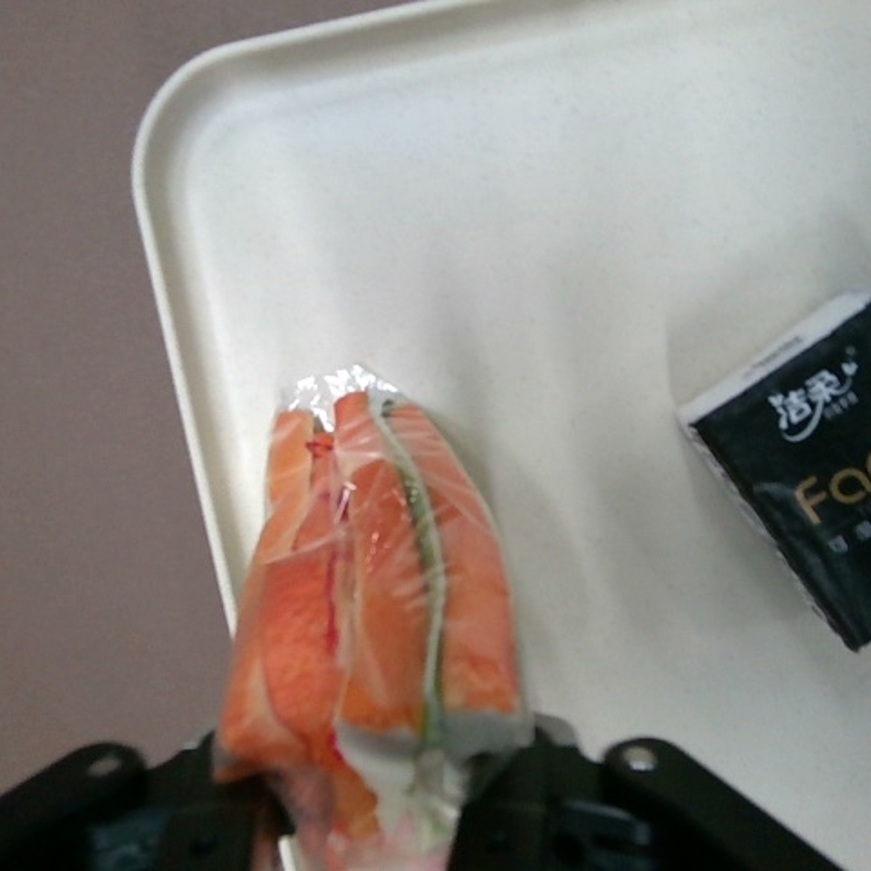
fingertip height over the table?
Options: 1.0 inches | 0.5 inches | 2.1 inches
2.1 inches
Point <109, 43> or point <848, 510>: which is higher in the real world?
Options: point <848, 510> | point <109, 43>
point <848, 510>
